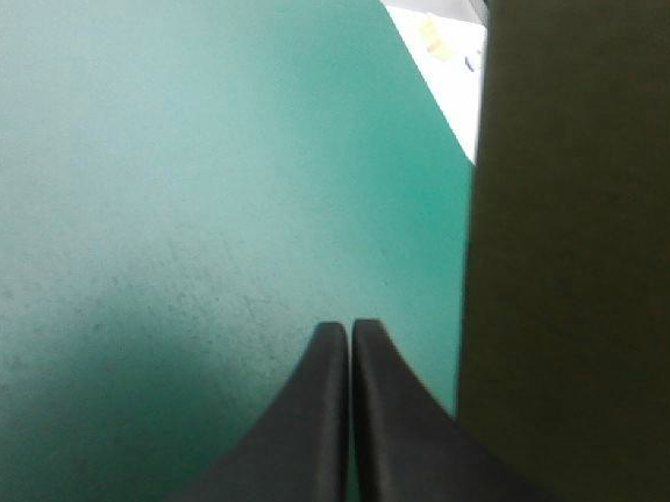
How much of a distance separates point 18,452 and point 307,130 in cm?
39.4

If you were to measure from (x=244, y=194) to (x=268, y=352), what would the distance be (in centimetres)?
14.3

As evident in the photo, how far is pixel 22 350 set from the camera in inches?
13.29

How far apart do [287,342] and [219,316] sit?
6.0 cm

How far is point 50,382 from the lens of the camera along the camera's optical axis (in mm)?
341

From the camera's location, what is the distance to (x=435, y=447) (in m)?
0.074

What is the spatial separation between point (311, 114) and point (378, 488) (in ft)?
1.904

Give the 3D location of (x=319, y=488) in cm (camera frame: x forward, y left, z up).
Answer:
(6.5, 0.2, -2.6)

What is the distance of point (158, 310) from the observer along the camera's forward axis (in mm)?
404

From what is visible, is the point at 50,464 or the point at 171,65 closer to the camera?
the point at 50,464

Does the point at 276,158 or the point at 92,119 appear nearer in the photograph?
the point at 92,119

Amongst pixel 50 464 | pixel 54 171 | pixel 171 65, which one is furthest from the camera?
pixel 171 65

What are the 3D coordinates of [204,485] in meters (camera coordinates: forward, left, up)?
(0.067, 0.014, -0.026)

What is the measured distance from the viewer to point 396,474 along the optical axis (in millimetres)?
68

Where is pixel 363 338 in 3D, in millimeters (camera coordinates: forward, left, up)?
(108, -5, -16)

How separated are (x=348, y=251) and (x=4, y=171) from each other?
29.3 cm

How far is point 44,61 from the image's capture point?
1.397 ft

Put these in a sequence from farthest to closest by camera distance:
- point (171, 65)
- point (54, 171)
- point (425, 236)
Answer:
point (425, 236) > point (171, 65) > point (54, 171)

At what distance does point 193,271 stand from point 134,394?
10.2cm

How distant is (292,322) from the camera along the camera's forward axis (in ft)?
1.547

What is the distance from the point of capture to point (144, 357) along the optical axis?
0.383 metres

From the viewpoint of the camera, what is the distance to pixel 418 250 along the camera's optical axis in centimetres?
63.0

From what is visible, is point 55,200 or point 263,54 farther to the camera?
point 263,54
